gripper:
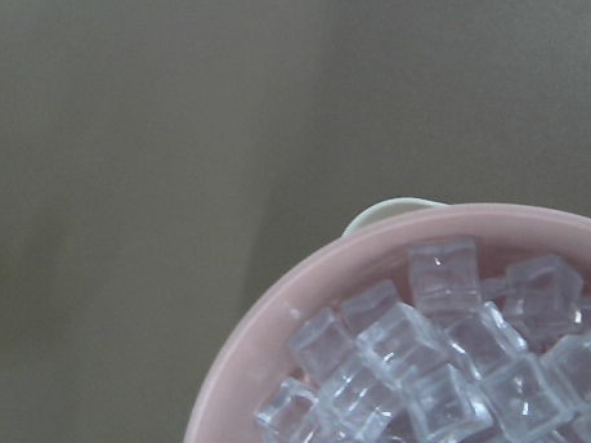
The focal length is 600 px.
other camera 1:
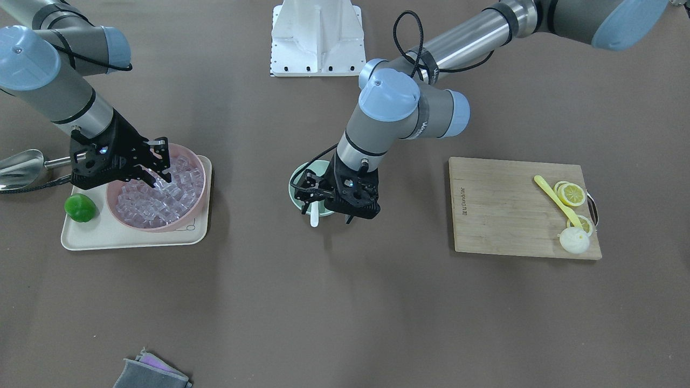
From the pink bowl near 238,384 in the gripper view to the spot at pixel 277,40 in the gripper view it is 18.3 centimeters.
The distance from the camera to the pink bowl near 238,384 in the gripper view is 22.0 centimeters.
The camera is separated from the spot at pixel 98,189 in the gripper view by 33.7 centimeters.
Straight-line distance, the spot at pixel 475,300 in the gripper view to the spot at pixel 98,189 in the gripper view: 21.6 centimeters.
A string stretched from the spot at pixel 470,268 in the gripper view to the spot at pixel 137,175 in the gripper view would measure 19.3 centimeters.
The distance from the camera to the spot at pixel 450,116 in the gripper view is 28.9 centimeters.
